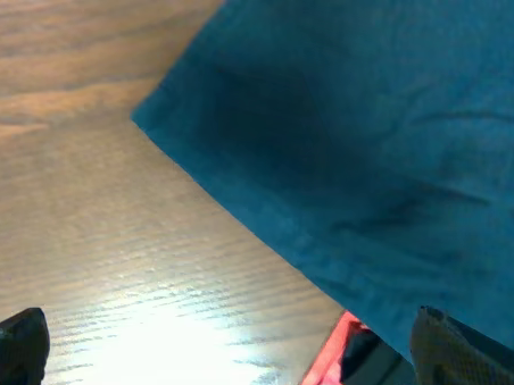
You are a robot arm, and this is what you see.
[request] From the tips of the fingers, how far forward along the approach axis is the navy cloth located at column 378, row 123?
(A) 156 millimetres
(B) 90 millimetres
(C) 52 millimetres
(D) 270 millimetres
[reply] (A)
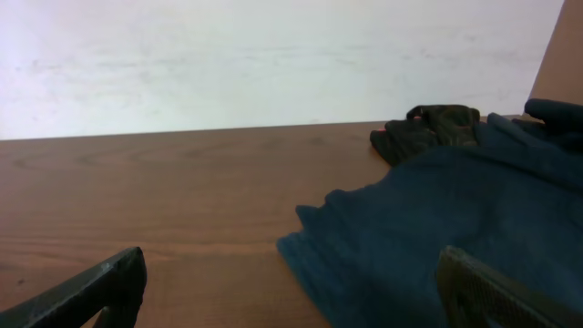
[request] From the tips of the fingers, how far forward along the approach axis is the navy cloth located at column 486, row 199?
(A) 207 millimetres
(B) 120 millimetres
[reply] (A)
